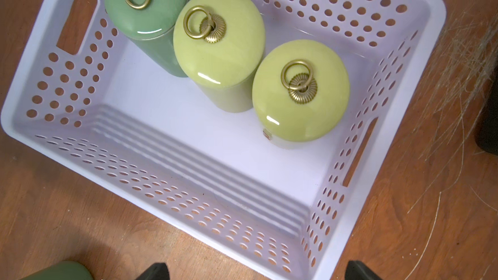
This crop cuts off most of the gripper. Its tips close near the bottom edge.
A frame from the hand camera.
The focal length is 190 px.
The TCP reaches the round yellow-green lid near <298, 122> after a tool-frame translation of three centimetres to the right, five centimetres up and nine centimetres forward.
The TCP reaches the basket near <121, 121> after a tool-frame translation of nineteen centimetres to the left, two centimetres up and nineteen centimetres forward.
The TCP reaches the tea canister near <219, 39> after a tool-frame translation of three centimetres to the left, ten centimetres up and twelve centimetres forward.
